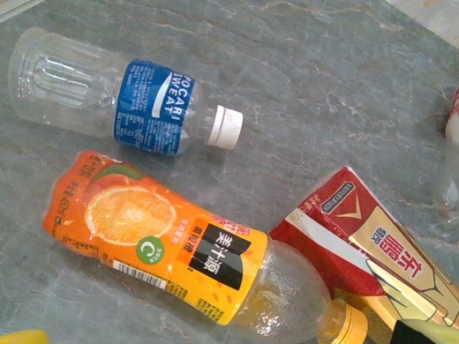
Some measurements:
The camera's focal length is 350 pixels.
Question: If the camera pans right, does the white-capped blue-labelled bottle @ (131, 95) leave the frame earlier or later than whatever is at the centre right now?
Answer: earlier

Question: To get the white-capped blue-labelled bottle @ (131, 95) centred in the shot as soon as possible, should the camera turn right or left?
Answer: left

